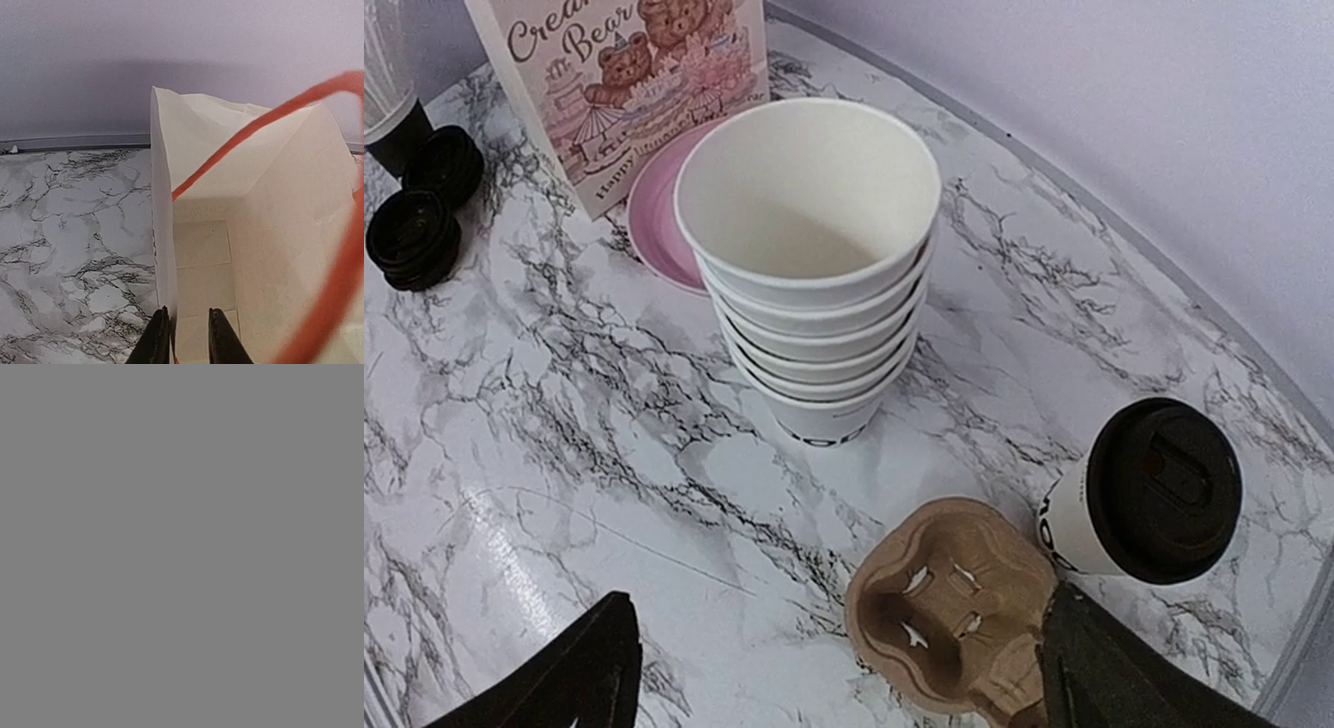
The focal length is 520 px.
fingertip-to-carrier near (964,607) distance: 22.2 cm
